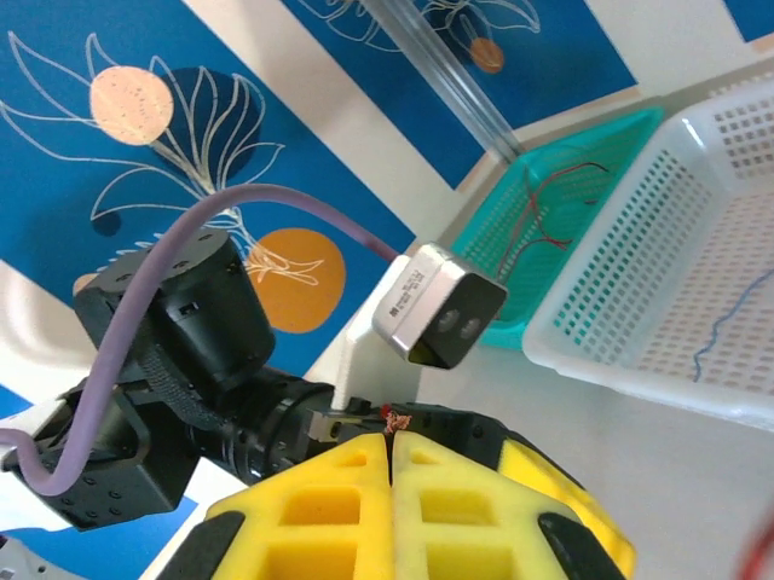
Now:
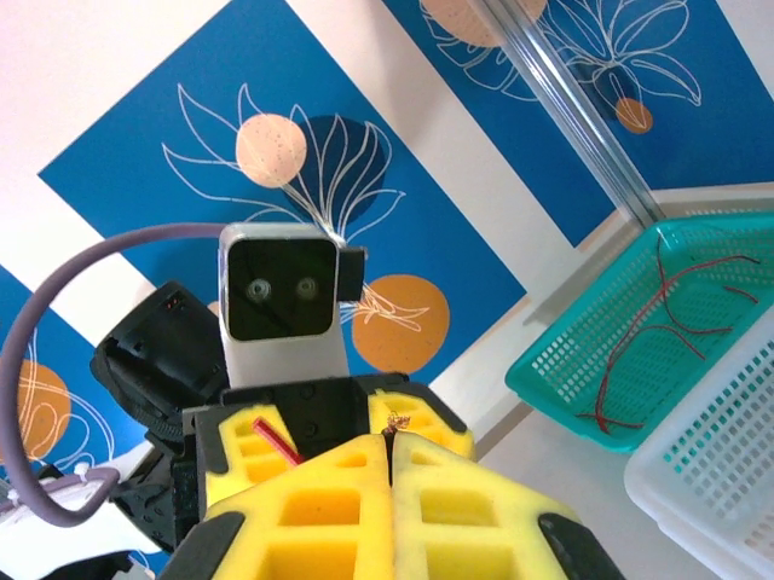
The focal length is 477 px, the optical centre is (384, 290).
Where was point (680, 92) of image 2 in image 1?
[521, 22]
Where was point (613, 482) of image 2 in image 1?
[517, 380]
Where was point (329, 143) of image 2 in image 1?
[197, 96]
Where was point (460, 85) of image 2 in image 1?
[325, 37]
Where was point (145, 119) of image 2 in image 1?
out of view
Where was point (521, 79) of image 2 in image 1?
[383, 31]
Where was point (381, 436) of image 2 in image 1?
on the gripper
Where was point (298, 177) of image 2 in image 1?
[166, 132]
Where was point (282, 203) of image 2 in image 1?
[152, 161]
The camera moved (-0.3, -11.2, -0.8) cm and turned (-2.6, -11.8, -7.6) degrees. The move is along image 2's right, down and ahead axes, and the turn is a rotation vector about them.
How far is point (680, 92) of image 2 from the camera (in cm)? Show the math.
Match in image 1: (521, 22)
Lens distortion: small
With the camera's turn undone = (521, 22) rotated by (2.6, 11.8, 7.6) degrees = (683, -5)
Parallax in y = -5 - 92 = -97 px
Pixels from centre = -5 - 290 = -295 px
Depth = (focal length × move down - pixels from centre × move ahead) / parallax = (477 × (-11.2) - (-295) × (-0.8)) / (-97) = (-5342.4 - 236) / (-97) = -5578.4 / (-97) = 57.5 cm
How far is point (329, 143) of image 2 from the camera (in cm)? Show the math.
Match in image 1: (197, 96)
Lens distortion: small
With the camera's turn undone = (197, 96) rotated by (2.6, 11.8, 7.6) degrees = (328, 65)
Parallax in y = 65 - 143 = -78 px
Pixels from centre = 65 - 290 = -225 px
Depth = (focal length × move down - pixels from centre × move ahead) / parallax = (477 × (-11.2) - (-225) × (-0.8)) / (-78) = (-5342.4 - 180) / (-78) = -5522.4 / (-78) = 70.8 cm
